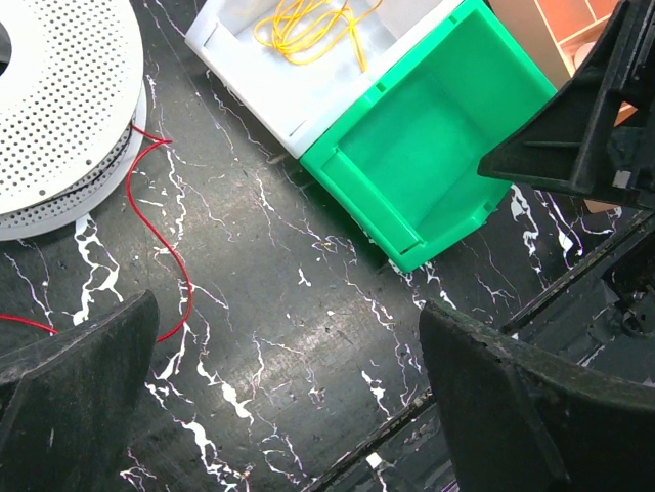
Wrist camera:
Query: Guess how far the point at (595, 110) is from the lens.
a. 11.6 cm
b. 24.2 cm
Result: b
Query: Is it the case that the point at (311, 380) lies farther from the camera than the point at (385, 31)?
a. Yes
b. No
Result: b
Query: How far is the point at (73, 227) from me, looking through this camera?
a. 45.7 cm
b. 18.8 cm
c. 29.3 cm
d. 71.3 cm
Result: c
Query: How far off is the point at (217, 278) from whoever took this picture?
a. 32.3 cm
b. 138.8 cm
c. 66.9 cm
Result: a
